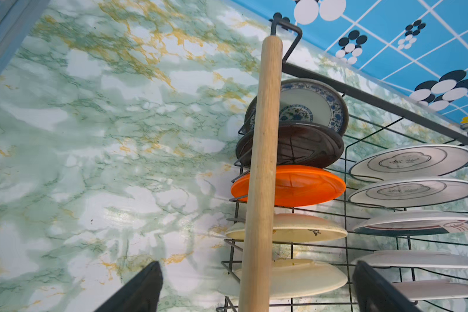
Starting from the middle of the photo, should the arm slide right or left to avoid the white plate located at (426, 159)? left
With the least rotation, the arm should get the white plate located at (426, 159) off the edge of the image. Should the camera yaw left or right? left
